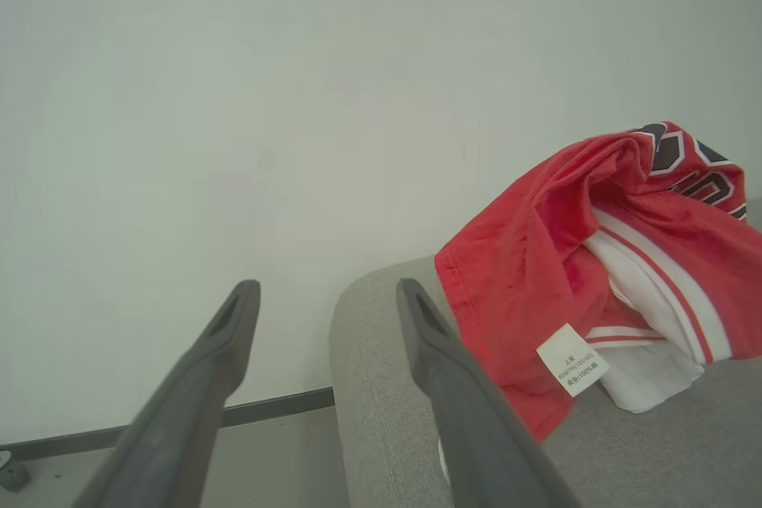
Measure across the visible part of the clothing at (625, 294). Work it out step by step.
Actual span ≈ 18.8 cm
Endpoints: (560, 151), (671, 395)
Apparent span = √((671 − 560)² + (395 − 151)²) = 268 px
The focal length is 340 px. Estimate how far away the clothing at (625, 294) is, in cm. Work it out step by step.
Depth = focal length × actual span ÷ apparent span = 340 × 18.8 ÷ 268 = 23.9 cm
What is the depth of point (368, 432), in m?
0.306
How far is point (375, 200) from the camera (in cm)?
54.5
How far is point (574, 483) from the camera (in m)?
0.204
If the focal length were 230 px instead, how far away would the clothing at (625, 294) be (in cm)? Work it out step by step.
Depth = focal length × actual span ÷ apparent span = 230 × 18.8 ÷ 268 = 16.1 cm
